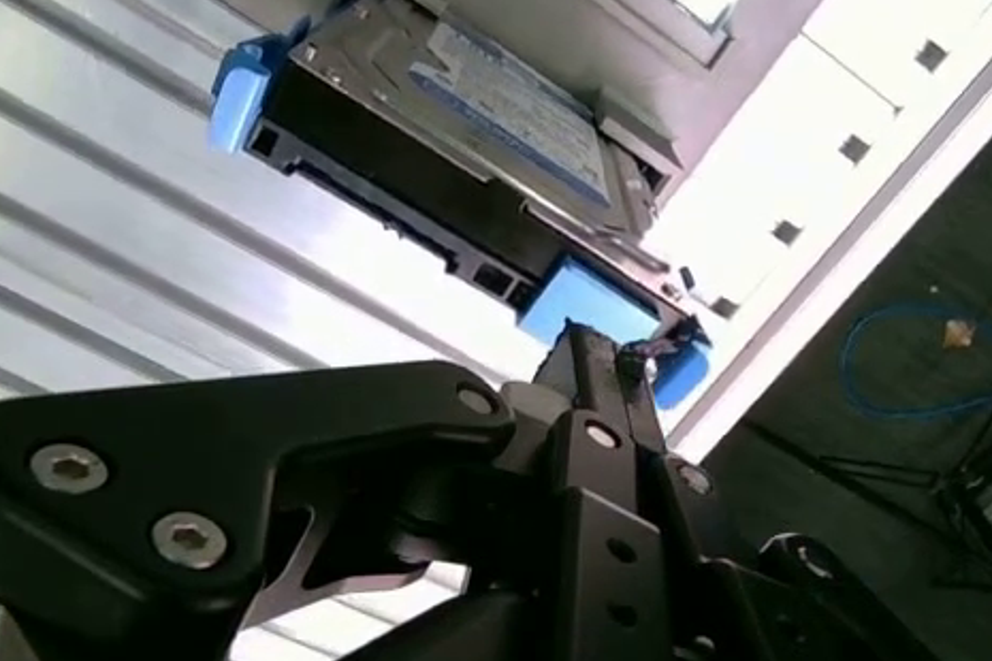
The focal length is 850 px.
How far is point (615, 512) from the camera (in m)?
0.100
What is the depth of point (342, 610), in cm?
45.0
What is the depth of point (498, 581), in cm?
10.6
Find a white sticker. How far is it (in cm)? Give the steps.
Location: (481, 82)
Endpoints: (428, 46), (602, 162)
Apparent span = sqrt((602 - 428)**2 + (162 - 46)**2) = 209 px
Real span ~ 5.7 cm
Depth = focal length * real span / apparent span = 850 * 5.7 / 209 = 23.2 cm
